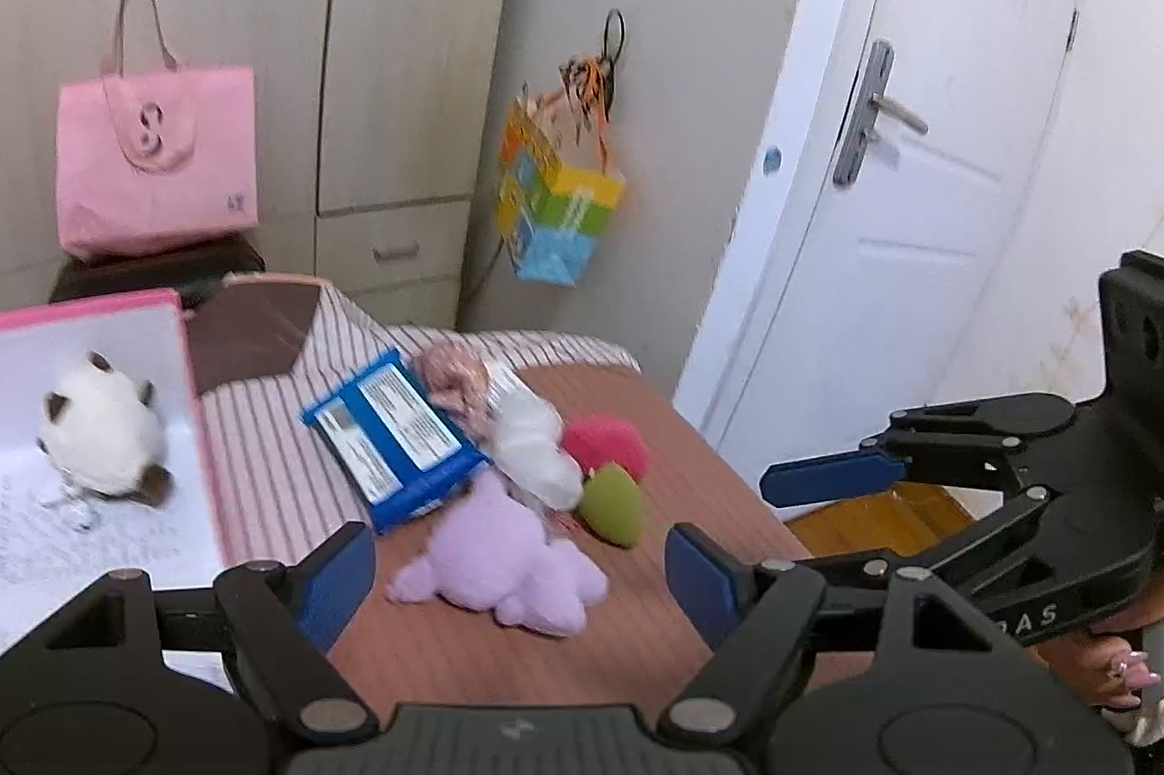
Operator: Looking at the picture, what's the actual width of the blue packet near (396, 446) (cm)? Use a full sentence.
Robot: The real-world width of the blue packet near (396, 446) is close to 7.2 cm.
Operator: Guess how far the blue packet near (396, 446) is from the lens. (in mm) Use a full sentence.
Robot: Measured from the camera, the blue packet near (396, 446) is 397 mm away.
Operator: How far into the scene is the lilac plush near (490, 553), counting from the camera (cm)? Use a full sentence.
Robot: The lilac plush near (490, 553) sits 33.2 cm from the camera.
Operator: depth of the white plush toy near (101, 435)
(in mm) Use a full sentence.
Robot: In camera coordinates, the white plush toy near (101, 435) has a depth of 310 mm.
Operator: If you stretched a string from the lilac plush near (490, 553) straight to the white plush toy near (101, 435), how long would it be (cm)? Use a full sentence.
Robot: The 3D distance between the lilac plush near (490, 553) and the white plush toy near (101, 435) comes to 23.7 cm.
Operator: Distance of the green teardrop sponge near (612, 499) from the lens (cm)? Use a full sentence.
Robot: In camera coordinates, the green teardrop sponge near (612, 499) has a depth of 38.5 cm.
